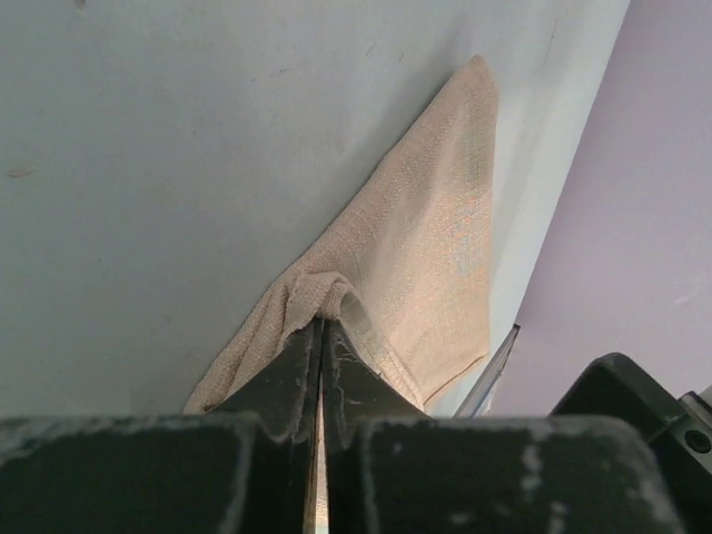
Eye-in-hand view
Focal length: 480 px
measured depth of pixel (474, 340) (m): 0.33
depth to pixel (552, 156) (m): 0.41
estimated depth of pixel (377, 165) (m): 0.16
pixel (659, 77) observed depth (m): 0.49
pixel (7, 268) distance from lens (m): 0.07
